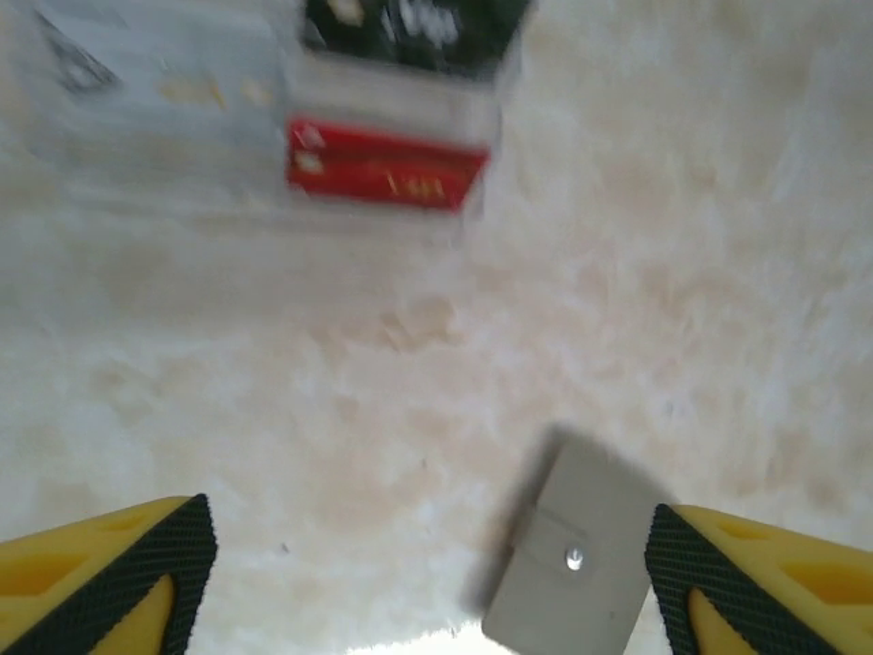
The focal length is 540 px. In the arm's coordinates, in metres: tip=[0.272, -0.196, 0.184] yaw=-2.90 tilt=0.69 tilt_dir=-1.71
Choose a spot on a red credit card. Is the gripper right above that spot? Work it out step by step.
Red credit card: at (337, 160)
Spot straight below the gripper: (324, 464)
Gap right in the image ≈ -0.004 m
Gap up in the image ≈ 0.139 m
Image right, in the arm's axes = (cos(yaw), sin(yaw)) = (cos(-2.90), sin(-2.90)) = (-0.971, -0.239)
Image up, in the arm's axes = (-sin(yaw), cos(yaw)) = (0.239, -0.971)
Move = gap right × image right + gap up × image up = -0.004 × (-0.971, -0.239) + 0.139 × (0.239, -0.971) = (0.037, -0.134) m
Target = tip + move = (0.272, -0.196) + (0.037, -0.134) = (0.309, -0.330) m
Distance to move = √(0.037² + (-0.134)²) = 0.139 m
Lined up (within 0.02 m)? 0.139 ≥ 0.02, so no
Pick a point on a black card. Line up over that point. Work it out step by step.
Black card: at (450, 37)
Spot straight below the gripper: (324, 464)
Gap right in the image ≈ 0.039 m
Gap up in the image ≈ 0.184 m
Image right, in the arm's axes = (cos(yaw), sin(yaw)) = (cos(-2.90), sin(-2.90)) = (-0.971, -0.239)
Image up, in the arm's axes = (-sin(yaw), cos(yaw)) = (0.239, -0.971)
Move = gap right × image right + gap up × image up = 0.039 × (-0.971, -0.239) + 0.184 × (0.239, -0.971) = (0.006, -0.188) m
Target = tip + move = (0.272, -0.196) + (0.006, -0.188) = (0.278, -0.384) m
Distance to move = √(0.006² + (-0.188)²) = 0.188 m
Lined up before moving (within 0.02 m)? 0.188 ≥ 0.02, so no
